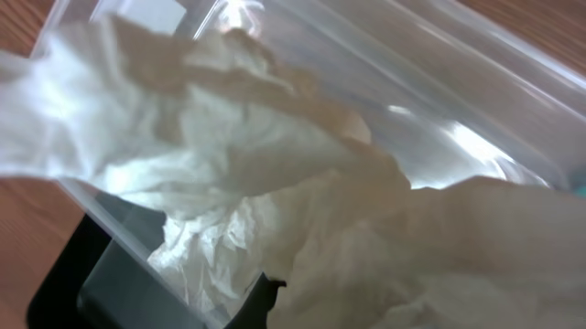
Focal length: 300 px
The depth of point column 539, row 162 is 7.9 inches.
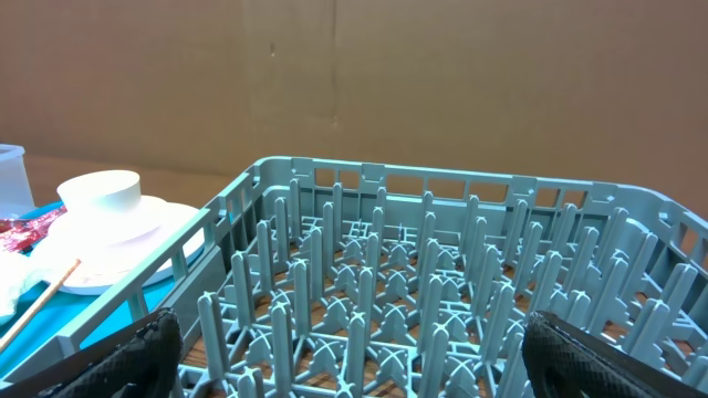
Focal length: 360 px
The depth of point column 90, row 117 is 27.5 inches.
